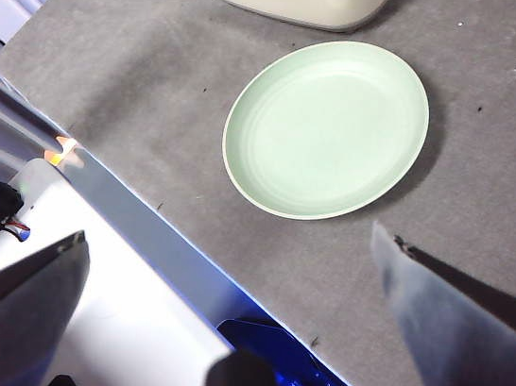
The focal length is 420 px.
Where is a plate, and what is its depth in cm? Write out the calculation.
Location: (326, 127)
Endpoints: (231, 177), (421, 82)
Span in pixels = √((421 - 231)² + (177 - 82)²) = 212 px
True span ≈ 19.6 cm
Distance = focal length · true span / span in pixels = 420 · 19.6 / 212 = 38.8 cm
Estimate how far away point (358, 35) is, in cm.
46.8
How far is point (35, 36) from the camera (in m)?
0.78
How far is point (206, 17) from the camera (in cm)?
59.6
